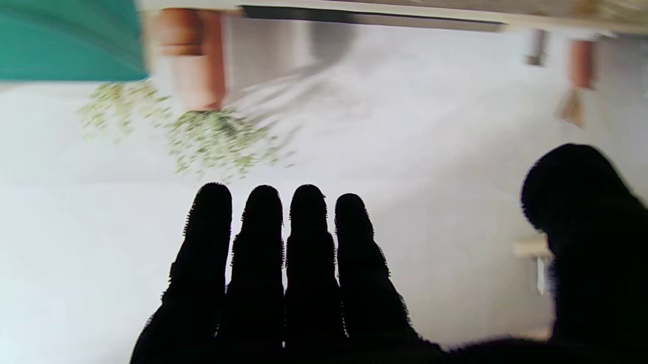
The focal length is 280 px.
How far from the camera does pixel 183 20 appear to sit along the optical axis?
42.8cm

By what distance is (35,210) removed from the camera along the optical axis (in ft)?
1.436

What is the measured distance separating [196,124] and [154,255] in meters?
0.240

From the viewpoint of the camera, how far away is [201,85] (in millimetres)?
449

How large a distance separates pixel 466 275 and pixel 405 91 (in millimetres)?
393

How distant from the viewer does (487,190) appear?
0.563 m

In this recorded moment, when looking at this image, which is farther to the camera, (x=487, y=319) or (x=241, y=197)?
(x=487, y=319)

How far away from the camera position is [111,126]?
1.443 feet

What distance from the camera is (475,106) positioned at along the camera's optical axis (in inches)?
21.78

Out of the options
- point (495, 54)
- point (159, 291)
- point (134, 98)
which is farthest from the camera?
point (495, 54)

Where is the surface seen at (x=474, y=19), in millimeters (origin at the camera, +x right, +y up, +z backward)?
(288, 291, -494)

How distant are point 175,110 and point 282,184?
0.215m

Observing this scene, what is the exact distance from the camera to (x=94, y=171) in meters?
0.448

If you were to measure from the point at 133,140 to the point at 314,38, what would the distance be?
34.8 centimetres

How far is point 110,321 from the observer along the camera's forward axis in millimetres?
481

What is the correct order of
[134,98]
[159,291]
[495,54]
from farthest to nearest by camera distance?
[495,54], [159,291], [134,98]

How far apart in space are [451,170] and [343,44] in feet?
1.046

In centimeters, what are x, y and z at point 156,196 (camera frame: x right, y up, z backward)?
(-27.0, -2.8, -47.0)

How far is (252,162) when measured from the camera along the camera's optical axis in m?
0.493

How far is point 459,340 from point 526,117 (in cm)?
48.6

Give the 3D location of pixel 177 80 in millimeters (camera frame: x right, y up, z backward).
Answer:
(-218, 160, -440)

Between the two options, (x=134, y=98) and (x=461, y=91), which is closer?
(x=134, y=98)

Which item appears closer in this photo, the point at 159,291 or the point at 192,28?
the point at 192,28
